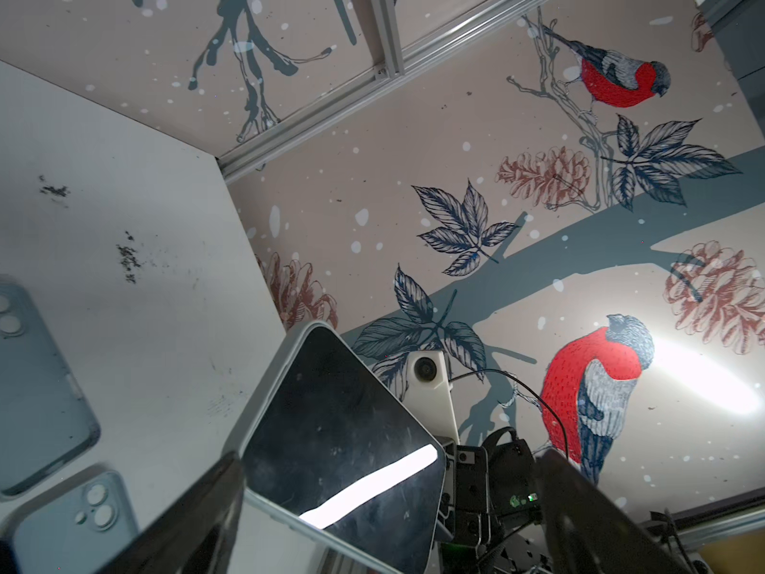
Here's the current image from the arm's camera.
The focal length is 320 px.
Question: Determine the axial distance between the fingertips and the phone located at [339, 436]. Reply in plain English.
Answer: Only counting the approach direction, the phone located at [339, 436] is forward of the fingertip plane by 1.5 in.

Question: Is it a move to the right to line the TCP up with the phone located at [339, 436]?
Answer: no

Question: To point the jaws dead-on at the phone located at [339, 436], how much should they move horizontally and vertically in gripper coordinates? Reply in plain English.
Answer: The in-plane displacement from the gripper axis to the phone located at [339, 436] amounts to 0.9 in left and 1.5 in down.

